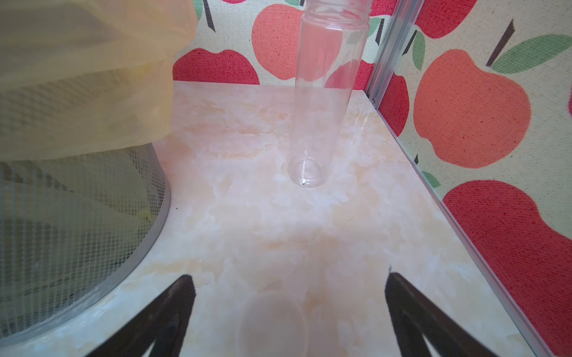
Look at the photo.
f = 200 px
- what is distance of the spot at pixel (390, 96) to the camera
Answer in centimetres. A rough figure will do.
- about 47 centimetres
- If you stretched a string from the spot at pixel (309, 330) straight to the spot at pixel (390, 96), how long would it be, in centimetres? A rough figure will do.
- about 47 centimetres
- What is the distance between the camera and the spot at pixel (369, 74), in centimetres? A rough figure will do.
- about 49 centimetres
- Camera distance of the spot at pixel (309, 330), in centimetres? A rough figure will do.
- about 16 centimetres
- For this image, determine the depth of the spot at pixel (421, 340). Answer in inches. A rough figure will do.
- about 3 inches
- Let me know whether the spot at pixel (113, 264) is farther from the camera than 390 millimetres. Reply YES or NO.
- NO
